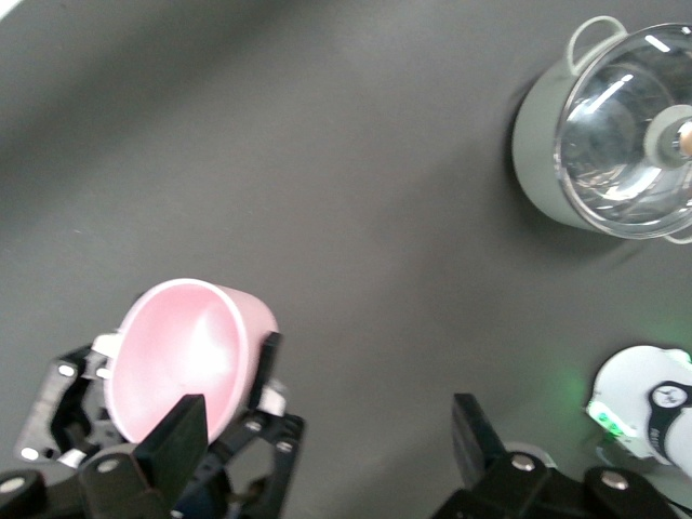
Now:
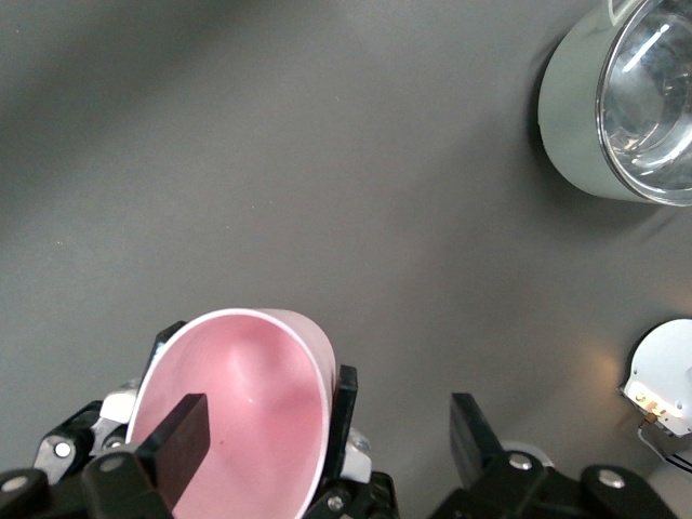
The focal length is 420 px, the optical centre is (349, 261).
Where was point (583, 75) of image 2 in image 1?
[547, 115]
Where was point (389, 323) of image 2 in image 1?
[367, 327]
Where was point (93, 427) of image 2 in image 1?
[86, 357]
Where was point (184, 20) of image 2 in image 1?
[201, 45]
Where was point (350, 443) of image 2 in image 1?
[271, 388]
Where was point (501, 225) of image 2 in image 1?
[475, 244]
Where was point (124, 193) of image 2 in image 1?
[137, 191]
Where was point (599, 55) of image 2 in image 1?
[560, 99]
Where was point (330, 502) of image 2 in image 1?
[252, 426]
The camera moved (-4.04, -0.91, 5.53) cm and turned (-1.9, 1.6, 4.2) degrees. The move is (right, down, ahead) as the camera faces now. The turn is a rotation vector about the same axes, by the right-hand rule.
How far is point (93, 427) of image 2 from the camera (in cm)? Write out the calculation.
Match in image 1: (86, 357)
Lens distortion: small
Corrected for the turn = (86, 357) rotated by (1.9, -1.6, -4.2) degrees = (79, 364)
Parallax in y = 364 - 427 = -63 px
Pixels from centre = 364 - 261 = 103 px
Depth = (focal length * move down - pixels from centre * move ahead) / parallax = (420 * (-0.91) - 103 * 5.53) / (-63) = (-382.2 - 569.59) / (-63) = -951.79 / (-63) = 15.1 cm
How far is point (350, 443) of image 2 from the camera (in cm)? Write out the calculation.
Match in image 1: (271, 388)
Lens distortion: small
Corrected for the turn = (271, 388) rotated by (1.9, -1.6, -4.2) degrees = (269, 379)
Parallax in x = 269 - 350 = -81 px
Pixels from centre = 269 - 349 = -80 px
Depth = (focal length * move right - pixels from centre * move ahead) / parallax = (420 * (-4.04) - (-80) * 5.53) / (-81) = (-1696.8 - (-442.4)) / (-81) = -1254.4 / (-81) = 15.5 cm
